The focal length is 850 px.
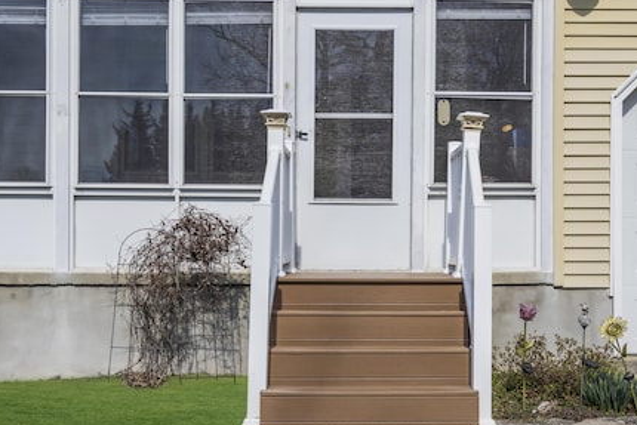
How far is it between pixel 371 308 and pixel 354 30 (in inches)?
103

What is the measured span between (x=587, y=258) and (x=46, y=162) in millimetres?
4619

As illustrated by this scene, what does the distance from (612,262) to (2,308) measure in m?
5.10

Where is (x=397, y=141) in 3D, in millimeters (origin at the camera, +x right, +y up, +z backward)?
(677, 605, -7233)

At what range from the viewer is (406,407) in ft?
17.0

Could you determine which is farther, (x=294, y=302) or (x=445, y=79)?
(x=445, y=79)

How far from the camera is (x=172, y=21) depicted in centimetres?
731

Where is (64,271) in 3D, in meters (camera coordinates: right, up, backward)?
(-2.10, -0.49, -7.16)

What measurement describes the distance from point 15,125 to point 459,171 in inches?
148

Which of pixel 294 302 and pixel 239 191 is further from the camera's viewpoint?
pixel 239 191

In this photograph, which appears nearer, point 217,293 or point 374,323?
point 374,323

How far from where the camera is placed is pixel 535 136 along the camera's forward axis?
714cm

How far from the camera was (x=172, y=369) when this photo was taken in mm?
7057

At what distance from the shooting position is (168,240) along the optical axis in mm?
7016

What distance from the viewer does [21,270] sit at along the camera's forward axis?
7215 millimetres

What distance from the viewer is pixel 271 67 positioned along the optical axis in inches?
287

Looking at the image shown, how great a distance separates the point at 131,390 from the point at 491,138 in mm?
3586

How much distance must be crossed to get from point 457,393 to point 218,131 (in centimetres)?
326

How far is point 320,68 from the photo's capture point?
7.33 metres

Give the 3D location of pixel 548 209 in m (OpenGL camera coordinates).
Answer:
(1.94, 0.03, -7.06)

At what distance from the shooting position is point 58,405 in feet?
19.8
